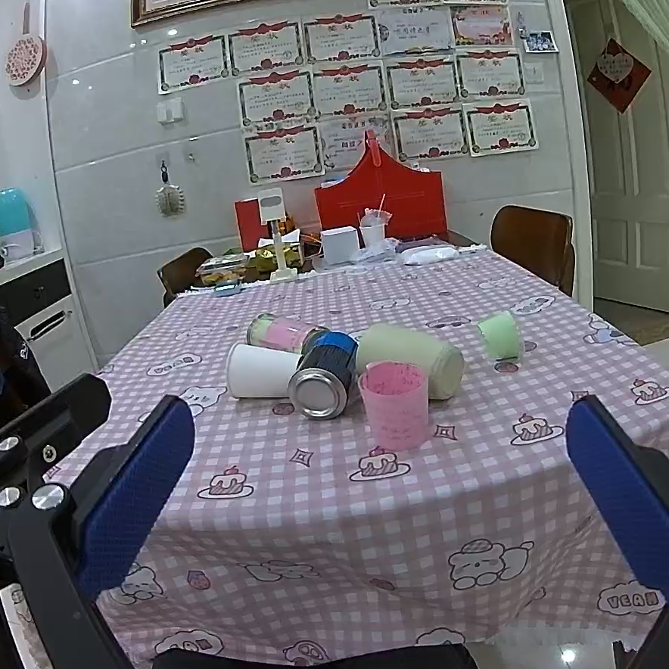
Is the pink cup at pixel 390,388 too wide for the robot's fingers, which open to 100 millimeters? Answer in JSON.
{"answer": false}
In terms of the image's left and right, which way does the white paper cup at pixel 256,371 go to reach the pink cup at pixel 390,388? Answer in JSON.
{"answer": "right"}
